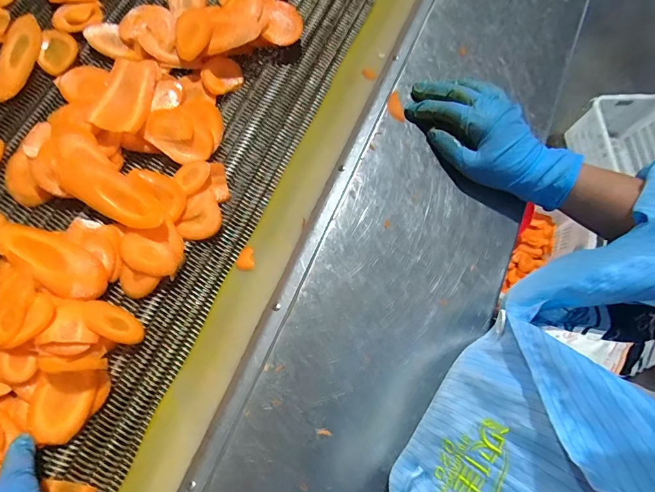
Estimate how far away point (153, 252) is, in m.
0.383
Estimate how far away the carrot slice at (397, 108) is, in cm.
42.8
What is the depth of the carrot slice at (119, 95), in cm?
42.9
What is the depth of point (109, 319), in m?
0.367
